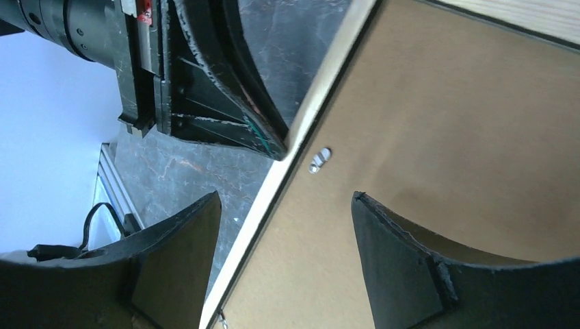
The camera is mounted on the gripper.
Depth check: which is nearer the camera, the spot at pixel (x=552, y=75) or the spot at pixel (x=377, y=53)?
spot at pixel (x=552, y=75)
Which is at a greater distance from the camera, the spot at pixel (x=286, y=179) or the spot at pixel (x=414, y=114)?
spot at pixel (x=286, y=179)
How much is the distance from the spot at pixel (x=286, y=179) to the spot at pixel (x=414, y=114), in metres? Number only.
0.101
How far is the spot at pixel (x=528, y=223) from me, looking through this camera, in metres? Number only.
0.132
